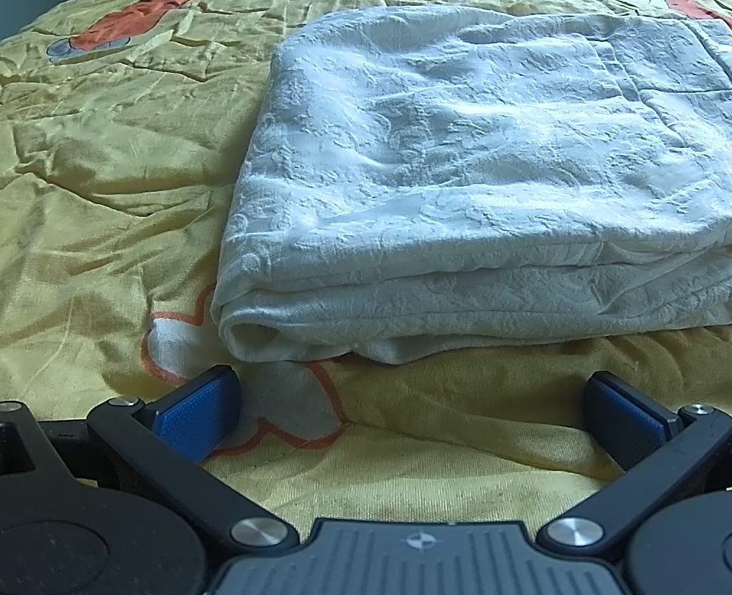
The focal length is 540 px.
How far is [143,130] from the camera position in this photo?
261mm

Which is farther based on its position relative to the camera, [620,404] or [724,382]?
[724,382]

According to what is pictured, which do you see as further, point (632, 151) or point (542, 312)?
point (632, 151)

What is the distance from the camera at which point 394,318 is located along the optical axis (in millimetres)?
143

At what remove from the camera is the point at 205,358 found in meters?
0.15

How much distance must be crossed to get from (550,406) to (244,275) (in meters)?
0.09

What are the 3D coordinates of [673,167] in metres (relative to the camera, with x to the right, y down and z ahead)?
(0.115, -0.048, 0.175)

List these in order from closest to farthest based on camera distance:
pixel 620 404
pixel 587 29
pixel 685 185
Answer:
pixel 620 404 < pixel 685 185 < pixel 587 29

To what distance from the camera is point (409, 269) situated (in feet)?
0.47

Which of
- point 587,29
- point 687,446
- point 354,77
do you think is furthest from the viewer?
point 587,29

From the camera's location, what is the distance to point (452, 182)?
0.588 feet

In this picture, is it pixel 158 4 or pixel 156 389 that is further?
pixel 158 4

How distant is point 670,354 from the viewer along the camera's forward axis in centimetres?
15.0

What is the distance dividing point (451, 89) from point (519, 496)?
0.17 m

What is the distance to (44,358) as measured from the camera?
0.498 ft

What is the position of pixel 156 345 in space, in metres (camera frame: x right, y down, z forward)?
(-0.063, 0.015, 0.154)

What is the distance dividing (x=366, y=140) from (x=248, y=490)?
0.453 feet

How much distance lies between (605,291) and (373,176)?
93mm

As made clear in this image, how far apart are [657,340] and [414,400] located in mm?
80

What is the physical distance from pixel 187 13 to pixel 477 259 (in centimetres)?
41.7

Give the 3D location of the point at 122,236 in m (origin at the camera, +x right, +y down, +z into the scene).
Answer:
(-0.097, -0.022, 0.199)

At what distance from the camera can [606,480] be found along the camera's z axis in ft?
0.41

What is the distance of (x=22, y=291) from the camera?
0.18m
